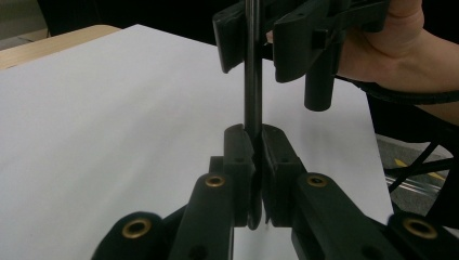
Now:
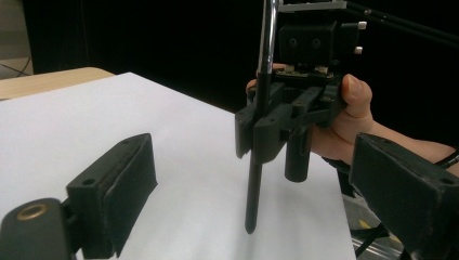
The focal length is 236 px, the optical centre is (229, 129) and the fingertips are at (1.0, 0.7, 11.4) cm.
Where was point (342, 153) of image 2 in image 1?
[381, 71]
